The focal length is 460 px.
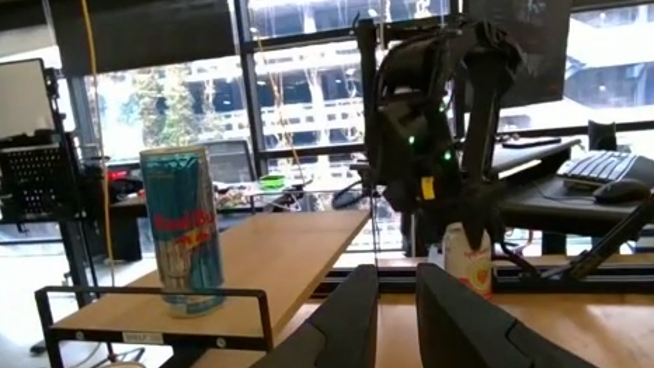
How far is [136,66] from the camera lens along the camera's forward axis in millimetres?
3535

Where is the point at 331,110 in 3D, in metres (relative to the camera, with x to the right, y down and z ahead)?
(0.039, -0.536, 3.354)

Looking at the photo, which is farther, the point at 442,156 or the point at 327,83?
the point at 327,83

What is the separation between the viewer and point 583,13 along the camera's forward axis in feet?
9.82

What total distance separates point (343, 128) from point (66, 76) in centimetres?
217.8

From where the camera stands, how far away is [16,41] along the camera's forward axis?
3.64 metres

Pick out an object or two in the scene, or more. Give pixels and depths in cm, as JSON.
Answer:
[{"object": "blue-and-silver can", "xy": [183, 232], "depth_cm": 35.8}, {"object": "shelf", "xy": [249, 261], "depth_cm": 49.6}]

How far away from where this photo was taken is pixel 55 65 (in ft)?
11.88

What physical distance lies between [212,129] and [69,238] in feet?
4.20

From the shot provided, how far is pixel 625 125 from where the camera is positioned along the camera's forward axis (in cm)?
305.2

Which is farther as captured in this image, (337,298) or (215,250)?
(215,250)

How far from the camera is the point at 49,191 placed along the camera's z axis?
2.40 m

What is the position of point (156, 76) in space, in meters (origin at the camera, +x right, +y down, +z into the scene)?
(-1.281, -0.807, 3.521)

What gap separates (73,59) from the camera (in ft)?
11.76

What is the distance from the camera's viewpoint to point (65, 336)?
373 mm

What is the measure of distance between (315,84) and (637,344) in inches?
118.86

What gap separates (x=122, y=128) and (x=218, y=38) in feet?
3.43

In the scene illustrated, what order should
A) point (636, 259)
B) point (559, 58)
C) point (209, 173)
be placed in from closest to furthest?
point (209, 173), point (636, 259), point (559, 58)
